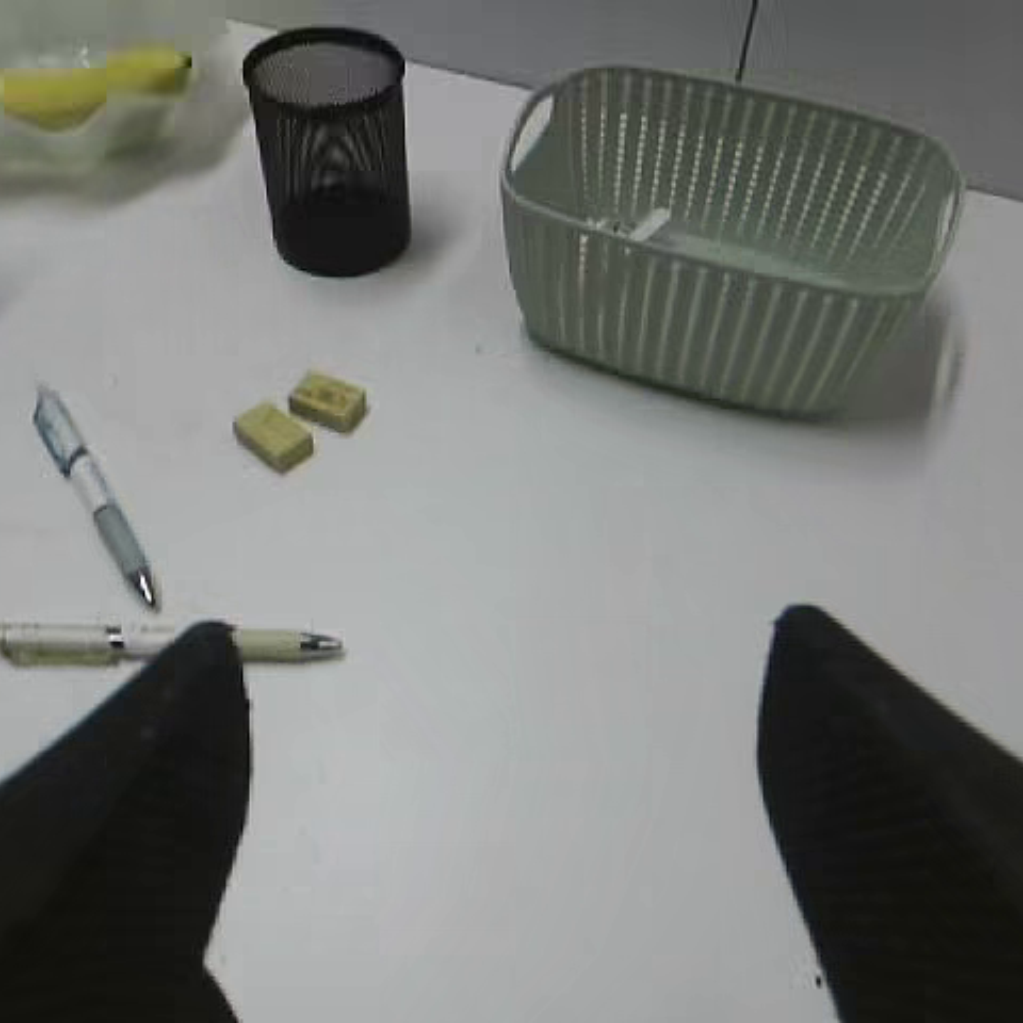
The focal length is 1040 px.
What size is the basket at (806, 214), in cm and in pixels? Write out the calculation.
Real size ≈ 20.1 cm
Opposite edges: (504, 186), (926, 292)
Size in pixels = sqrt((926 - 504)^2 + (292 - 186)^2) = 435 px
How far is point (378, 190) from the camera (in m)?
0.557
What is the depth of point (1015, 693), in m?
0.423
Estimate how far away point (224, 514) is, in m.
0.470
